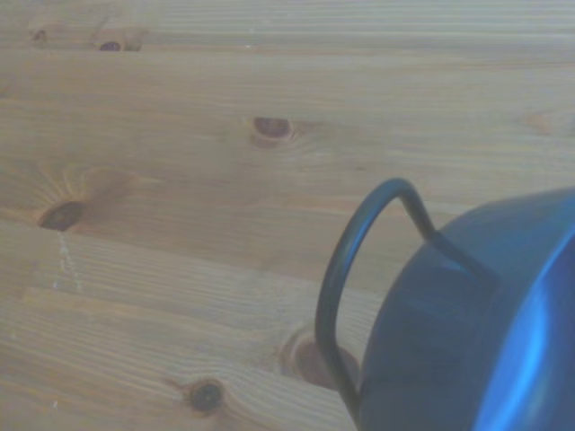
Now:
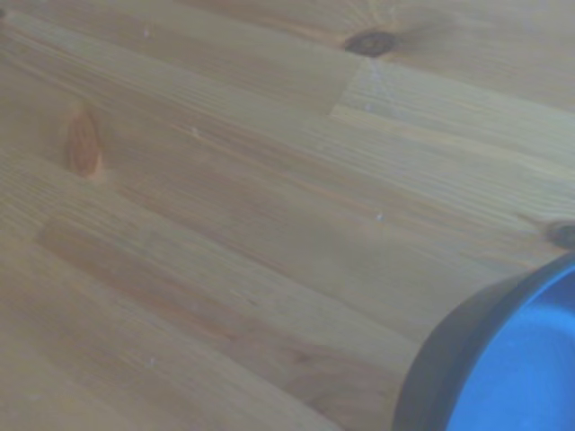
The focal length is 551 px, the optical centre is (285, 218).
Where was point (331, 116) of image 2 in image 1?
[23, 300]
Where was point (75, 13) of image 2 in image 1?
out of view
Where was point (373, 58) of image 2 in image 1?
[63, 232]
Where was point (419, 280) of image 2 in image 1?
out of view
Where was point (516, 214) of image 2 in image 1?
[165, 380]
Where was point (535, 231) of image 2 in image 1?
[179, 396]
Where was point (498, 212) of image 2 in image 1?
[150, 381]
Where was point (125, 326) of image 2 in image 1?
out of view
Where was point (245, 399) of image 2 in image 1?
out of view
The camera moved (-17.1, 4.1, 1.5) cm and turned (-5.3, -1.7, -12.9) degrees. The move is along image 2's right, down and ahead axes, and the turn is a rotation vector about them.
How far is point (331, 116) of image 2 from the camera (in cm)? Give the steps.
Match in image 1: (23, 300)
Lens distortion: small
With the camera's turn undone = (23, 300) rotated by (5.3, 1.7, 12.9) degrees = (38, 191)
Parallax in x = 38 - 331 = -293 px
Pixels from centre = 38 - 285 = -247 px
Depth = (focal length · move right - pixels from centre · move ahead) / parallax = (551 · (-17.1) - (-247) · 1.5) / (-293) = (-9422.1 - (-370.5)) / (-293) = -9051.6 / (-293) = 30.9 cm
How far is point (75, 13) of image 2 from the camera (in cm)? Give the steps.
Match in image 1: out of view, so can't triangulate
Depth by eye ≈ 40.4 cm
